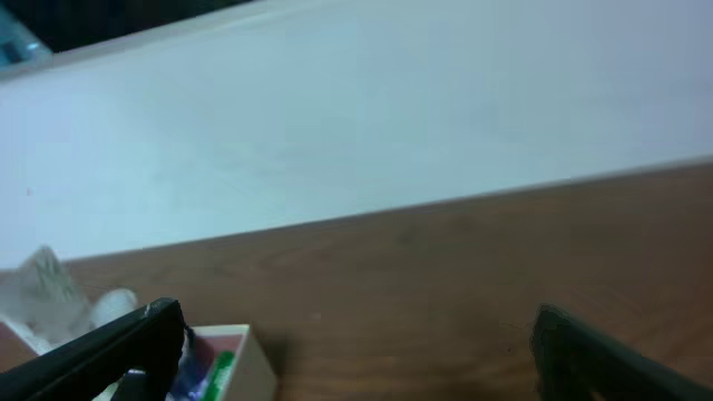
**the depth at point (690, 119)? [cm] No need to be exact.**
54

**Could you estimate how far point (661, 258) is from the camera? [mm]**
434

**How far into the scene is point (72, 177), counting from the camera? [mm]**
670

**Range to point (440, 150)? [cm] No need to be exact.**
59

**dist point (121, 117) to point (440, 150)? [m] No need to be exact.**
0.53

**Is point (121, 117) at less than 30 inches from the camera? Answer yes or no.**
yes

